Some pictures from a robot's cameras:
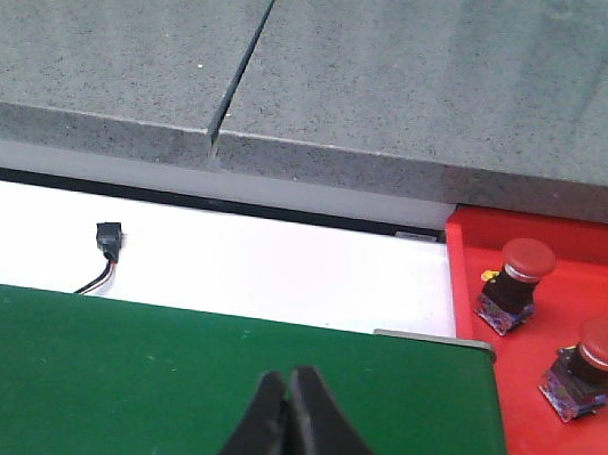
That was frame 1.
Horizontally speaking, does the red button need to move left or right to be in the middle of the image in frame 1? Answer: left
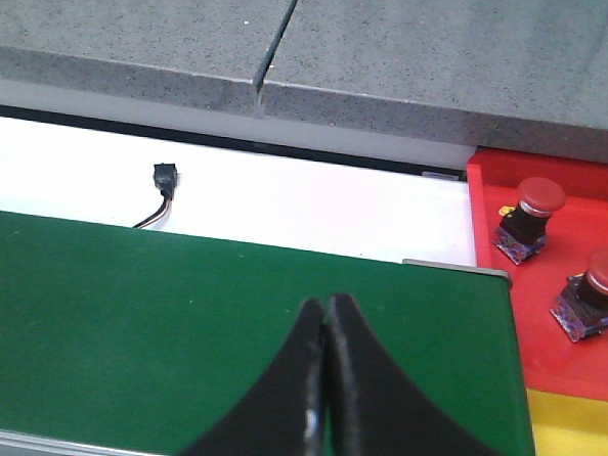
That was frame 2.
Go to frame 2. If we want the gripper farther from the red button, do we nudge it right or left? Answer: left
